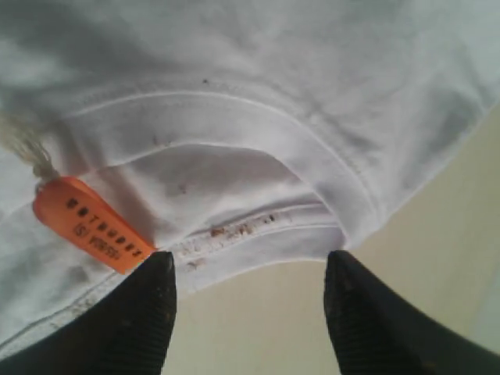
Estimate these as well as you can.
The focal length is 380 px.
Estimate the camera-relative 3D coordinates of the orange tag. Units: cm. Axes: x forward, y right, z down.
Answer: (10.3, -4.8, 0.9)
